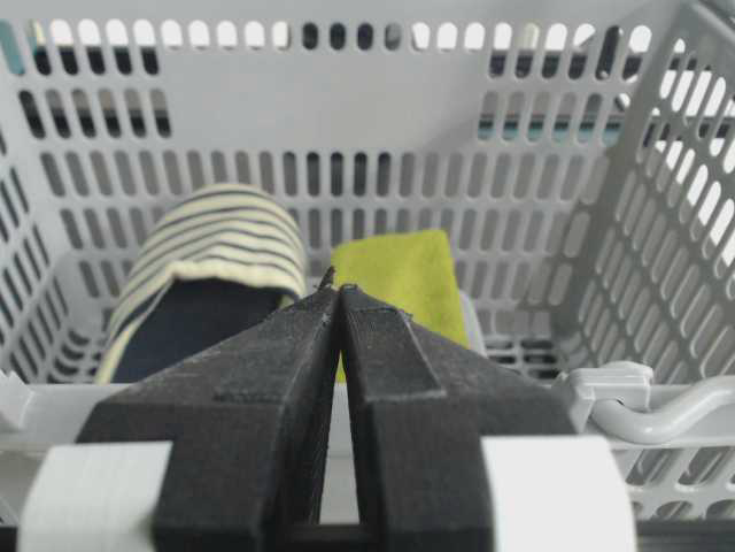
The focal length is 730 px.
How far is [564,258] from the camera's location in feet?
1.668

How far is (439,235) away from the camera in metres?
0.446

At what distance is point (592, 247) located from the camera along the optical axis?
497mm

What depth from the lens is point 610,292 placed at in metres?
0.467

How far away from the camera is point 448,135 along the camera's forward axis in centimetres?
43.6
